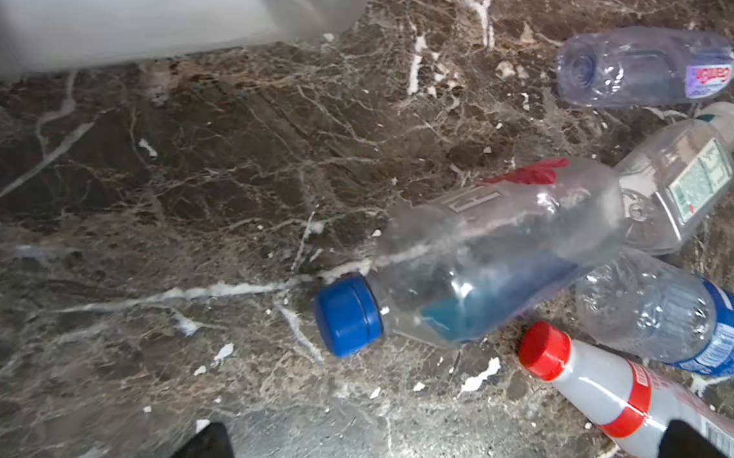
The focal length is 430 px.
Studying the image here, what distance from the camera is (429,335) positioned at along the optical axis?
0.209m

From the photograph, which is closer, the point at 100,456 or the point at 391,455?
the point at 100,456

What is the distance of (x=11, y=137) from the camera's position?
207 millimetres

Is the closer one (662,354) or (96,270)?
(96,270)

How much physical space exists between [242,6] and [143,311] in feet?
0.436

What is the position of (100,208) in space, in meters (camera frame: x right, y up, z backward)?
(-0.114, 0.010, -0.215)

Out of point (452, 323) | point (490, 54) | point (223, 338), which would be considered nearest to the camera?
point (452, 323)

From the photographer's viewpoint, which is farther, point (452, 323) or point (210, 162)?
point (210, 162)

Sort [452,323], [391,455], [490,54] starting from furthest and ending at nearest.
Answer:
1. [490,54]
2. [391,455]
3. [452,323]

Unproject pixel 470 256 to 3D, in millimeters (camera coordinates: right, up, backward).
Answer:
(49, -12, -196)

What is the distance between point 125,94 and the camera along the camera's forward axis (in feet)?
0.721

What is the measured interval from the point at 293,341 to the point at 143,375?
0.063 m

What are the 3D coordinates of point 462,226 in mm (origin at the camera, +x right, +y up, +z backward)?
(45, 2, -197)

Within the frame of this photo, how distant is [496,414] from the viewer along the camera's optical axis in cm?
26.8

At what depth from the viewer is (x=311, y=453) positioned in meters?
0.235

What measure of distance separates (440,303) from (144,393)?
0.440 feet

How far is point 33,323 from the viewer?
0.676ft

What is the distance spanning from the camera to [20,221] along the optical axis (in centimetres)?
20.7

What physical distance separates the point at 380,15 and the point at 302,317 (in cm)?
17.2

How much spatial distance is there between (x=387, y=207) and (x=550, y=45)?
0.593 feet

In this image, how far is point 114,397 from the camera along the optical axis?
0.696ft

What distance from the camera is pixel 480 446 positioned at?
0.263 m

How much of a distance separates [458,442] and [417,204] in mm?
134
